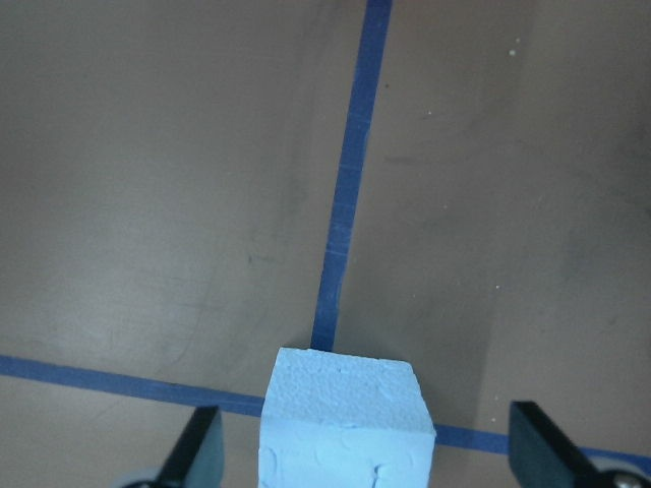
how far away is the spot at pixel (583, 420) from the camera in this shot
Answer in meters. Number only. 0.212
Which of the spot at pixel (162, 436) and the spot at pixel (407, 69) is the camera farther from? spot at pixel (162, 436)
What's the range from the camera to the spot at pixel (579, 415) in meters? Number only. 0.212
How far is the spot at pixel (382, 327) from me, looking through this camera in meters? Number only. 0.207
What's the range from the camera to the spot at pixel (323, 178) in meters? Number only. 0.196
